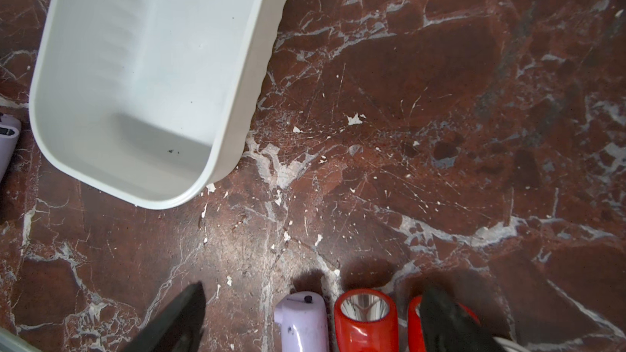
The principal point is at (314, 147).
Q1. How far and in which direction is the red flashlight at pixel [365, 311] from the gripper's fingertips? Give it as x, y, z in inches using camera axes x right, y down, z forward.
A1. (1.6, 2.5, 3.9)

